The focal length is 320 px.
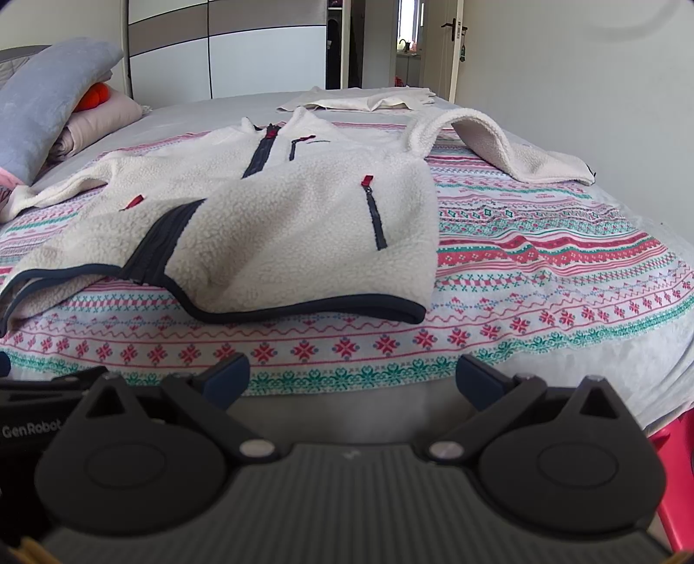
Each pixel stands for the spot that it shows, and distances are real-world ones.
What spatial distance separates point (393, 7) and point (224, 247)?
169.35 inches

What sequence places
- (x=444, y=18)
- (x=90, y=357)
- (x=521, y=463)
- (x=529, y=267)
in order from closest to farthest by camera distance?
(x=521, y=463) → (x=90, y=357) → (x=529, y=267) → (x=444, y=18)

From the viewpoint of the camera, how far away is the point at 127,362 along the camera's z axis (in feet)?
0.654

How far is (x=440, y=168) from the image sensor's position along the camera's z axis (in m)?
0.523

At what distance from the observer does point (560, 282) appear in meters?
0.274

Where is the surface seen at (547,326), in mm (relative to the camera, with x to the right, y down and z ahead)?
(159, 36, 226)

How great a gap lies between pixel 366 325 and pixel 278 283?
7.5 cm

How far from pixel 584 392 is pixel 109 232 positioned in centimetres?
28.7

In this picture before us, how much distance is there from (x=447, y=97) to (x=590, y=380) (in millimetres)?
2468

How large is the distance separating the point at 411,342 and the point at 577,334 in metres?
0.147

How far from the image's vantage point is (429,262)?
228 mm

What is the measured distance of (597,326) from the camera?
22.5 centimetres

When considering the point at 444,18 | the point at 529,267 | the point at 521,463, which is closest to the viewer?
the point at 521,463

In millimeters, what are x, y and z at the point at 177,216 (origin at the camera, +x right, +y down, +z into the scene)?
(-139, -52, 230)

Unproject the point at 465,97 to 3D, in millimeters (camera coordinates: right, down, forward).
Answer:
(822, -1317, 1940)

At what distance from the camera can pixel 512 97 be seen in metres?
1.483

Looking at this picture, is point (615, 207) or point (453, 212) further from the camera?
point (615, 207)

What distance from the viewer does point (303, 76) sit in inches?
77.85

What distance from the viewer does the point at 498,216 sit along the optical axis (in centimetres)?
37.0

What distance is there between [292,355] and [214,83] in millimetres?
2477

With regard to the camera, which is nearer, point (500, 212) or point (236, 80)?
point (500, 212)

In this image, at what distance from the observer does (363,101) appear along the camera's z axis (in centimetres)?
94.8

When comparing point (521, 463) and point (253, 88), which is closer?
point (521, 463)
